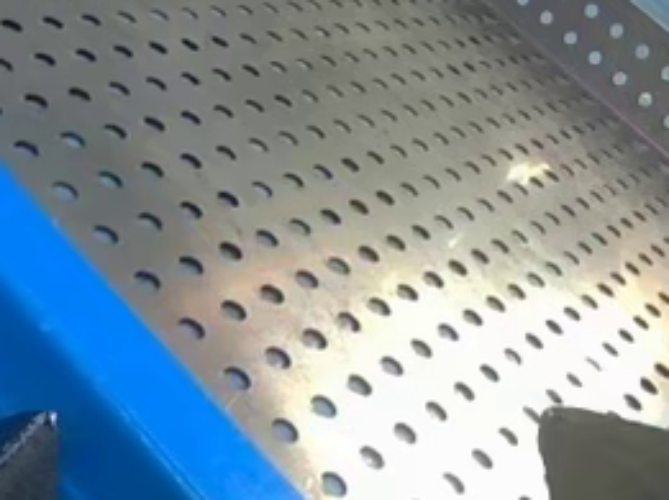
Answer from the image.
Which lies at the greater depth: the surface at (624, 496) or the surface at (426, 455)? surface at (426, 455)
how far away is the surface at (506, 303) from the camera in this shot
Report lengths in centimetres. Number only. 29.4
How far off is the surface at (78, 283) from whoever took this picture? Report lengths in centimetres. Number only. 11.8
